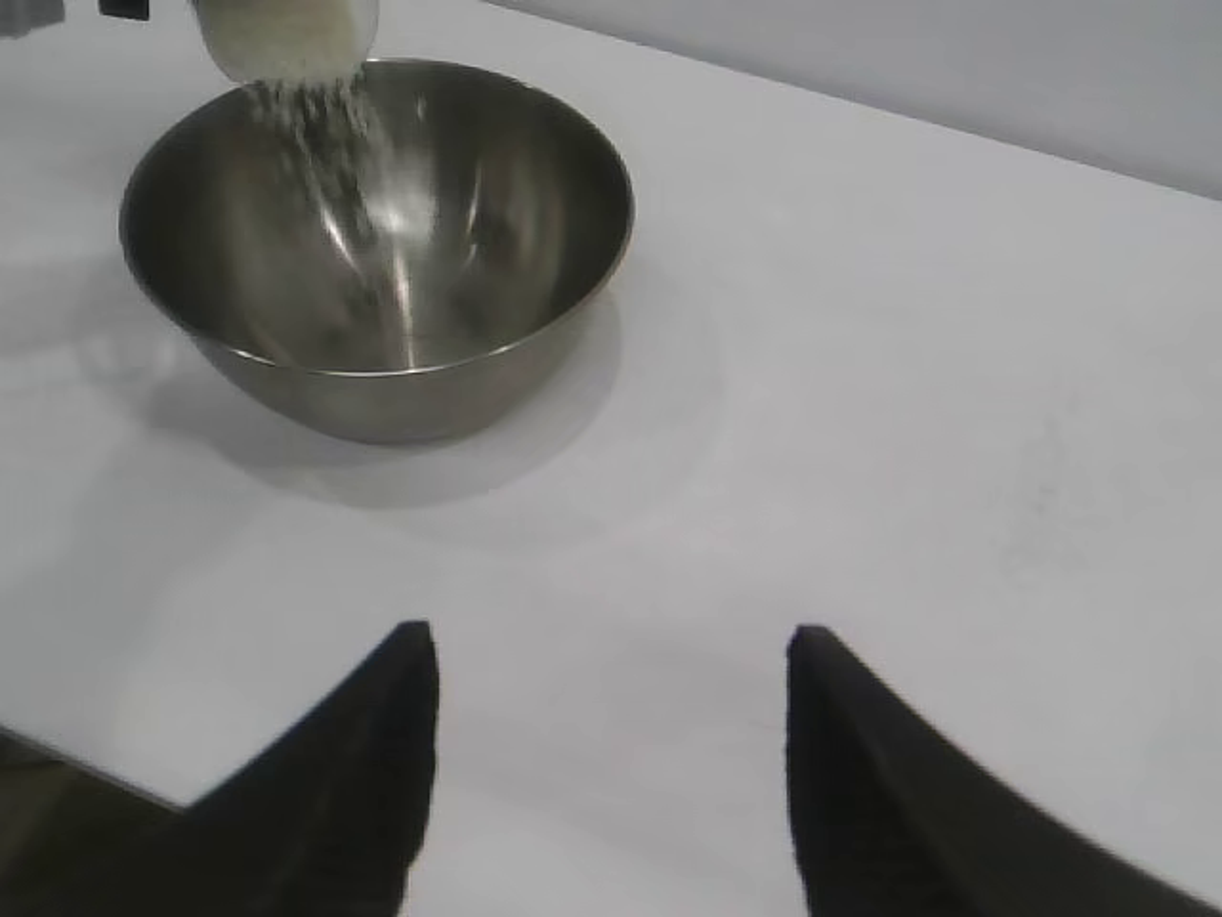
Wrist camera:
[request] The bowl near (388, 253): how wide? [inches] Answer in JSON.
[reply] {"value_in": 8.1}
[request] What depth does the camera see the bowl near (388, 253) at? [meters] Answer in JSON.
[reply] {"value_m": 0.507}
